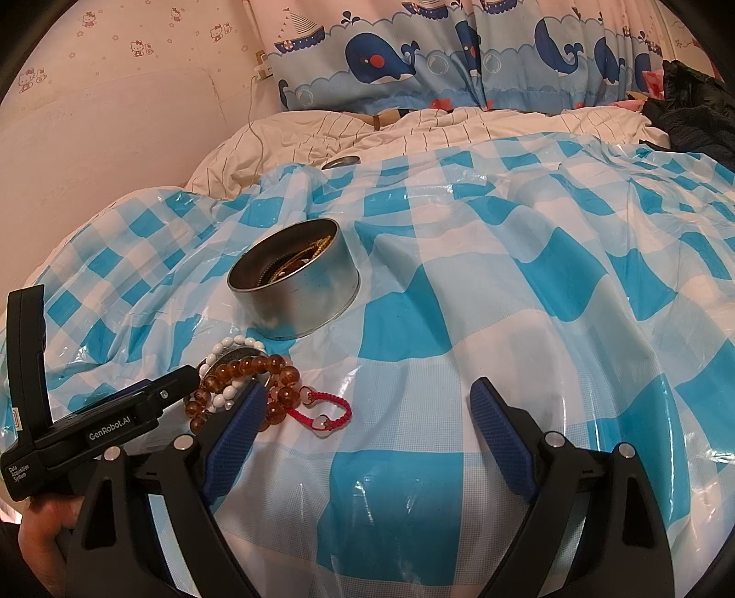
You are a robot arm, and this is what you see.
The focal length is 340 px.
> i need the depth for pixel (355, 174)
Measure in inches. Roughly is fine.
The camera is 20 inches from pixel (355, 174).
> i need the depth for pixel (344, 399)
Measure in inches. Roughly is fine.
The camera is 5 inches from pixel (344, 399).
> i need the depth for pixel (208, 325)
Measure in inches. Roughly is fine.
The camera is 9 inches from pixel (208, 325).
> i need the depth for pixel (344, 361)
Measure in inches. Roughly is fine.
The camera is 6 inches from pixel (344, 361).
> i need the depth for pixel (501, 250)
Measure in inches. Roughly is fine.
The camera is 7 inches from pixel (501, 250).
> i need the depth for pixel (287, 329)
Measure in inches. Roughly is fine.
The camera is 8 inches from pixel (287, 329).
